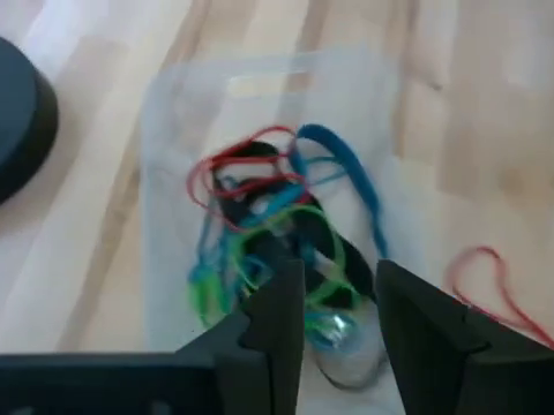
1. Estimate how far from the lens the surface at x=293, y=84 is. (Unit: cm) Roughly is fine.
30
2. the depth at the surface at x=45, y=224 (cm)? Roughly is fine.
27
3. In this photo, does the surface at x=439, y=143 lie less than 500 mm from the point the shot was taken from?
Yep
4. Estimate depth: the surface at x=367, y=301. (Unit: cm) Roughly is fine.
23
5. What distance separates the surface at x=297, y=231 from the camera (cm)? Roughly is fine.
22
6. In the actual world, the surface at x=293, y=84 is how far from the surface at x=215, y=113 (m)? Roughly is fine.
0.07
